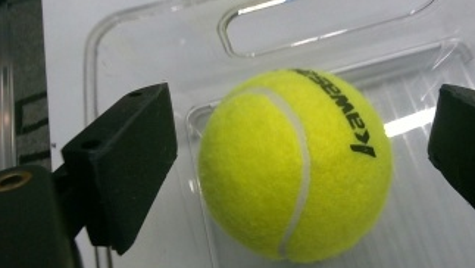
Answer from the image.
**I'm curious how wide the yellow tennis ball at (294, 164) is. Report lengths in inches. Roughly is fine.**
It's about 2in across.

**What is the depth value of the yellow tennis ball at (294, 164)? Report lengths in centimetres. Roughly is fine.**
Looks like 8cm.

